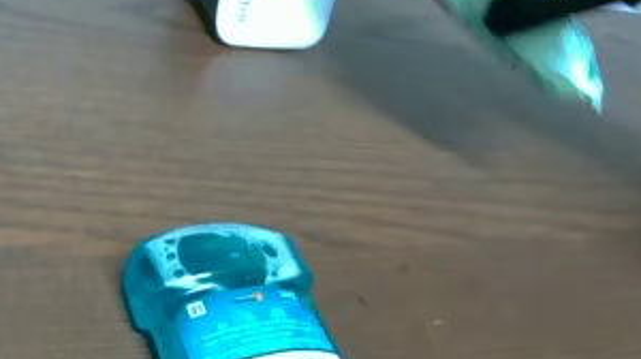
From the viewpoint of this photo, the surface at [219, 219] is 35.0 cm away.
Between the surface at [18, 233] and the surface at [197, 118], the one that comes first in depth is the surface at [18, 233].
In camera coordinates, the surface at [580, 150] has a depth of 54.4 cm.
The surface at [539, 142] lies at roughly 53.3 cm from the camera.
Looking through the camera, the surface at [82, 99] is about 39.3 cm away.
